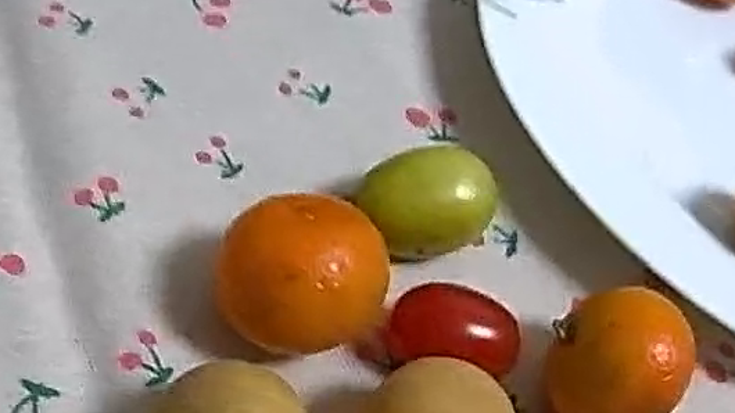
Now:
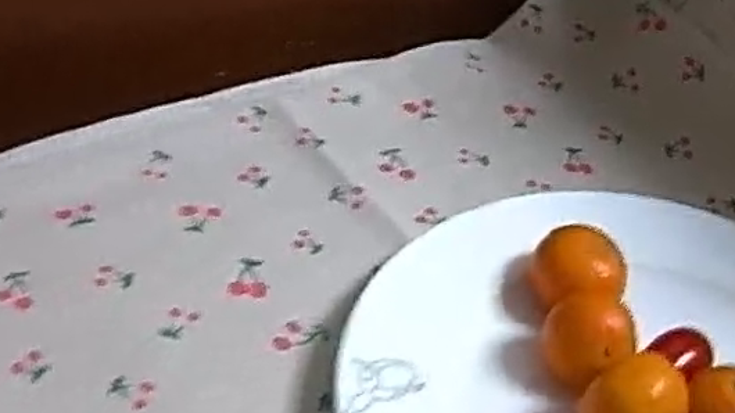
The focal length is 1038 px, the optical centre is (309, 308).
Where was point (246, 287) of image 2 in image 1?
out of view
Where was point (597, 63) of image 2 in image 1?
out of view
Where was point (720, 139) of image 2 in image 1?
out of view
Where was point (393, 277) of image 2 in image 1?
out of view
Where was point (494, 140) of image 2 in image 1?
out of view
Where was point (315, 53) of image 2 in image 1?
out of view
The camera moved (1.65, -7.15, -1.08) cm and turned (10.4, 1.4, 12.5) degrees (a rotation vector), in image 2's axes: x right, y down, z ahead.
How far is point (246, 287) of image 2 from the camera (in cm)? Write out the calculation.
Match in image 1: out of view, so can't triangulate
Estimated depth ~ 34.3 cm
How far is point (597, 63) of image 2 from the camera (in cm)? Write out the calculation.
Match in image 1: out of view, so can't triangulate
Estimated depth ~ 44.5 cm
